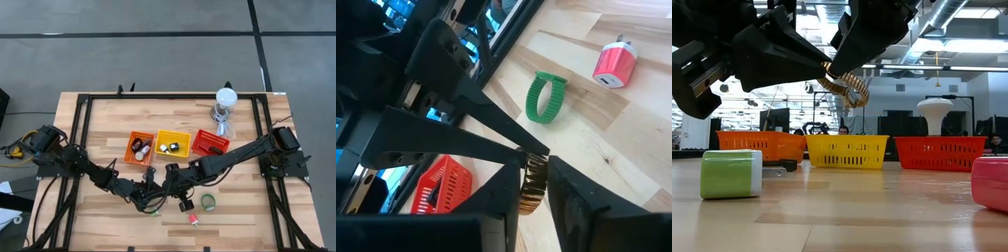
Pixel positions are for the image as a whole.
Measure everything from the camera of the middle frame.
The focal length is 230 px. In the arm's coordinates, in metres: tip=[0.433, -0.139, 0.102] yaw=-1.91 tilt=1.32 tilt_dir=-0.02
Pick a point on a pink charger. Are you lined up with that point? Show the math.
Pink charger: at (614, 64)
Spot straight below the gripper: (647, 227)
Offset right in the picture ≈ 0.043 m (measured parallel to the ground, though from here the point appears left of the landing spot)
Offset up in the picture ≈ 0.130 m
Picture right, in the arm's axes = (cos(yaw), sin(yaw)) = (cos(-1.91), sin(-1.91)) = (-0.333, -0.943)
Picture up, in the arm's axes = (-sin(yaw), cos(yaw)) = (0.943, -0.333)
Move = offset right · picture right + offset up · picture up = 0.043 · (-0.333, -0.943) + 0.130 · (0.943, -0.333) = (0.108, -0.084) m
Goal = tip + move = (0.433, -0.139) + (0.108, -0.084) = (0.541, -0.223) m
Distance to move = √(0.108² + (-0.084)²) = 0.137 m
Lined up (within 0.02 m)? 0.137 ≥ 0.02, so no
